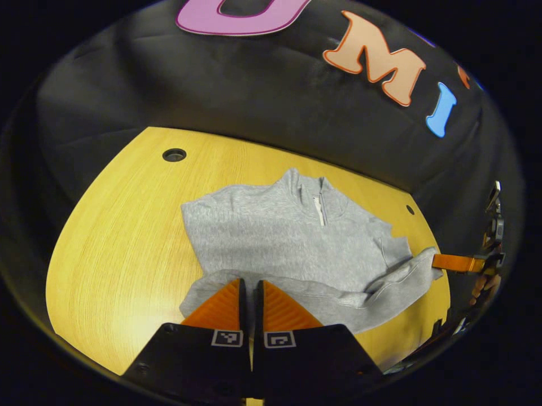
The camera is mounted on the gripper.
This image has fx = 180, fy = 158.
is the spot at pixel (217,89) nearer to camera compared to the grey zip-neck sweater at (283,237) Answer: no
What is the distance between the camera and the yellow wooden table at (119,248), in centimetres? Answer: 17.5 centimetres
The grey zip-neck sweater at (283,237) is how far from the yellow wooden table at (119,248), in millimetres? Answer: 242 millimetres
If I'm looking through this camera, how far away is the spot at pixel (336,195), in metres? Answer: 0.369 metres
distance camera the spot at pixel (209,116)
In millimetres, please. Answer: 380 millimetres
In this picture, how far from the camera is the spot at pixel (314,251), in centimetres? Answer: 26.6 centimetres
